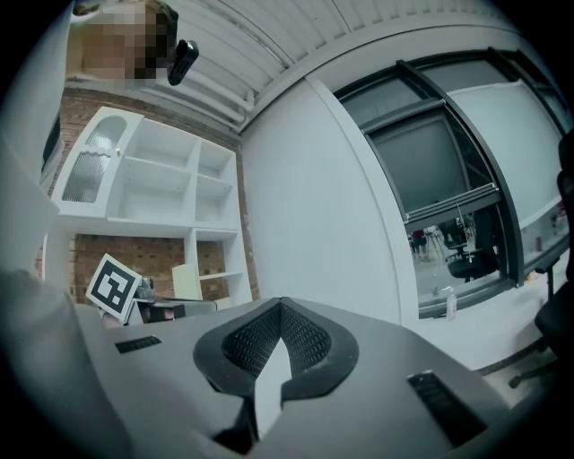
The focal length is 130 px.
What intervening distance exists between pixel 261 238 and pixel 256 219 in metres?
0.17

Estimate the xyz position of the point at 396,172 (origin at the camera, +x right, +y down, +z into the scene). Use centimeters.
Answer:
(79.4, -41.1, 77.7)

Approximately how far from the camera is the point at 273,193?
1045 millimetres

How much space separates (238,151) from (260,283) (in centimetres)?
140.8

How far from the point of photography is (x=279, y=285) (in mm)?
956

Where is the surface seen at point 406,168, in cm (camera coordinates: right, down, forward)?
(86.2, -44.2, 73.6)

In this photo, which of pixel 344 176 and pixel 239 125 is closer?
pixel 344 176

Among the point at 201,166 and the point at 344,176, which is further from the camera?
the point at 201,166

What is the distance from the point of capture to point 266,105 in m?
1.16

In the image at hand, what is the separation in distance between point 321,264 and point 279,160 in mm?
849

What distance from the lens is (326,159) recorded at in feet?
2.61

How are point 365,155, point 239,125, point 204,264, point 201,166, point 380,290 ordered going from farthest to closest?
1. point 239,125
2. point 201,166
3. point 204,264
4. point 365,155
5. point 380,290

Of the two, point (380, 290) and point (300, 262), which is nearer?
point (380, 290)

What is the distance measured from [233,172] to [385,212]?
97.0cm

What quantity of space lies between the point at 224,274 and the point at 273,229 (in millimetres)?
483

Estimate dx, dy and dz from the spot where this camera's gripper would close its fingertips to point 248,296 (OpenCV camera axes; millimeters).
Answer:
(-211, 333, 618)

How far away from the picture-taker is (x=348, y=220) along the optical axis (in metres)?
0.70

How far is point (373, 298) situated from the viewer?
1.935 ft

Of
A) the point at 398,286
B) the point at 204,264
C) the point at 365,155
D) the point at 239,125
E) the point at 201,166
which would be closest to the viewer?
the point at 398,286

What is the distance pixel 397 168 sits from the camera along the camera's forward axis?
0.77 meters

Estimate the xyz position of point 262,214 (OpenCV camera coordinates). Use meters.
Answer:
(-0.200, -0.123, 1.108)

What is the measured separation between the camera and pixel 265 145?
1.16 meters

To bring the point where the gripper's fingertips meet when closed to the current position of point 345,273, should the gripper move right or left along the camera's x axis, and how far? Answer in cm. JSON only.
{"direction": "right", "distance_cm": 33.1}

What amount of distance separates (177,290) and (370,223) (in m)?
1.05

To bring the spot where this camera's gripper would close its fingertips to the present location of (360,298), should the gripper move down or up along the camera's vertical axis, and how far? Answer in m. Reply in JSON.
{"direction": "down", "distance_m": 0.313}

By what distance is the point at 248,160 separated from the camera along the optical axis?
1.29m

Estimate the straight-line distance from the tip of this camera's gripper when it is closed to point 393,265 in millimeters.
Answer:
703
